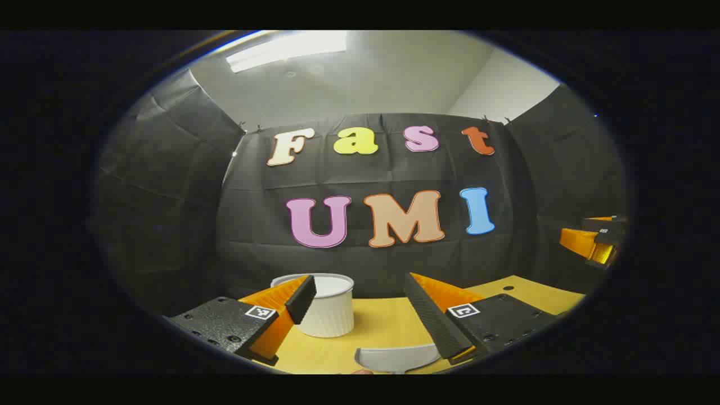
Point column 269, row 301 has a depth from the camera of 0.08 metres.
